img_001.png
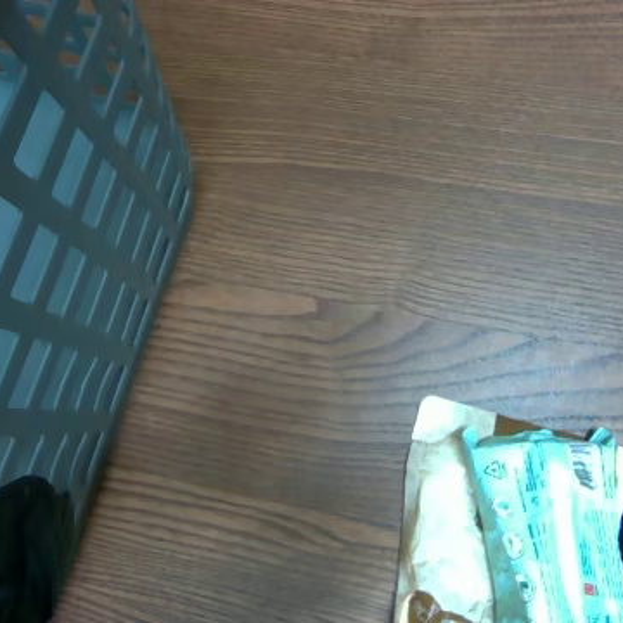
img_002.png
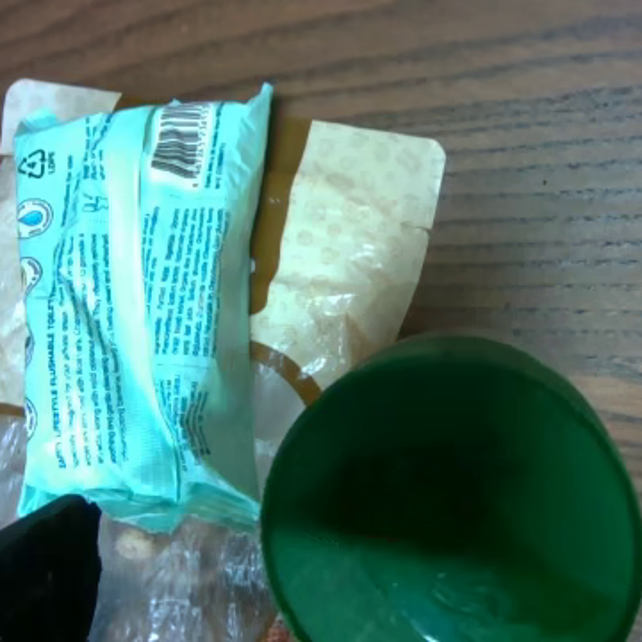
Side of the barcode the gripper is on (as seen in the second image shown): right
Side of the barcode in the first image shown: right.
